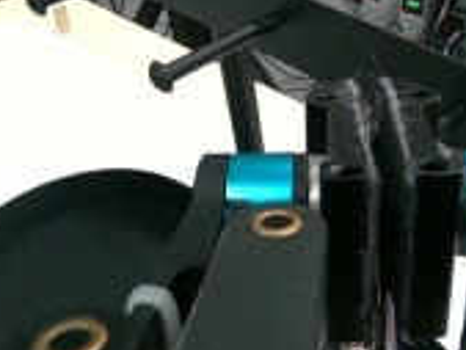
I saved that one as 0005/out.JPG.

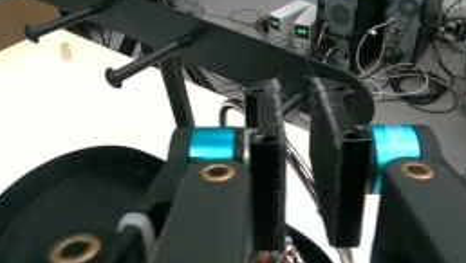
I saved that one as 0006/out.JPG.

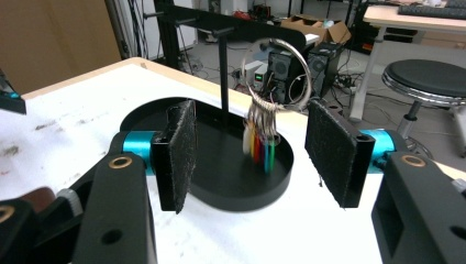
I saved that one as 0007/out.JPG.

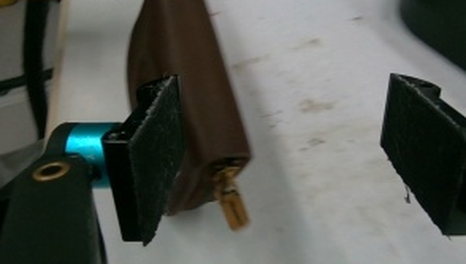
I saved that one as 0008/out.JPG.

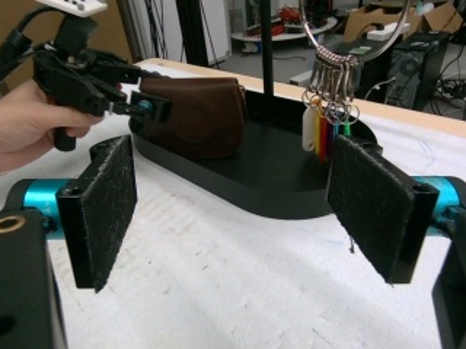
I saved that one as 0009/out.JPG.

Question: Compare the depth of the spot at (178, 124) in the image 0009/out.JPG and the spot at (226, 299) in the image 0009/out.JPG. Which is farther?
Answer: the spot at (178, 124) in the image 0009/out.JPG

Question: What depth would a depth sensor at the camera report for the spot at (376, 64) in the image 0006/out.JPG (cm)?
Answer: around 157.3 centimetres

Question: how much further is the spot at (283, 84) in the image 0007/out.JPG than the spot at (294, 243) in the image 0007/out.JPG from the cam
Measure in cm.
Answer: around 137.1 centimetres

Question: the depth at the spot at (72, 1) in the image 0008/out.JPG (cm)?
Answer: around 40.9 centimetres

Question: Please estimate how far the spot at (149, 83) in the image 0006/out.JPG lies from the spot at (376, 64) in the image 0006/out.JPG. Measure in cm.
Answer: around 129.7 centimetres

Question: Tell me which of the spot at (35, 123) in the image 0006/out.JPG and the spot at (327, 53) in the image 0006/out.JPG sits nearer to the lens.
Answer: the spot at (35, 123) in the image 0006/out.JPG

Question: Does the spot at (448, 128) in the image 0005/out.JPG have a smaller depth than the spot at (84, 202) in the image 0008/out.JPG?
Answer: nope

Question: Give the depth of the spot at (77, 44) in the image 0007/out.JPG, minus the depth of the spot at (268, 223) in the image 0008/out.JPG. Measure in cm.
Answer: 146.7 centimetres

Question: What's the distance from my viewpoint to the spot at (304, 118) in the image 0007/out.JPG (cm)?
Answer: around 46.2 centimetres

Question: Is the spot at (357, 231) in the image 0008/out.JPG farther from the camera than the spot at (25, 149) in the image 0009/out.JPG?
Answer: nope

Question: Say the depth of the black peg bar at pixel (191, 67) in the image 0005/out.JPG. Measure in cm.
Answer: around 16.8 centimetres

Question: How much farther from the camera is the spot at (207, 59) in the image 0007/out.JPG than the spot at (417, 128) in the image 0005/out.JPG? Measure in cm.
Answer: 234.9 centimetres

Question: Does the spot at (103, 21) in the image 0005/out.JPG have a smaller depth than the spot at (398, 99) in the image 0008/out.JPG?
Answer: nope

